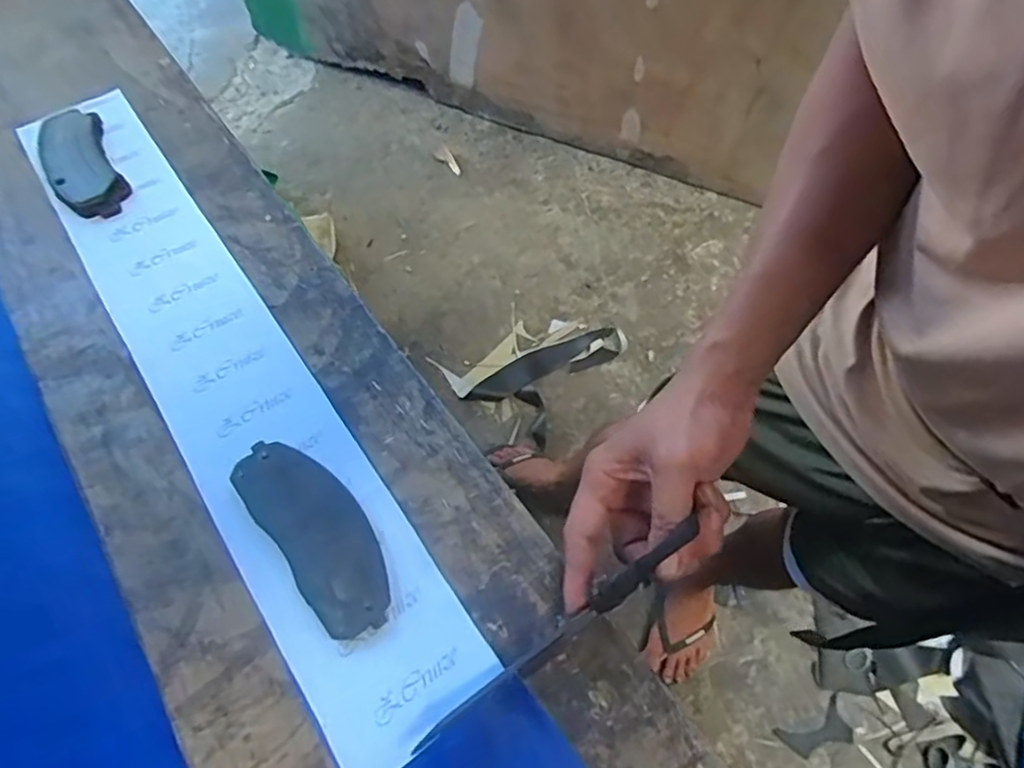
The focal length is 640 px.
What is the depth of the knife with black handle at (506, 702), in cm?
35.4
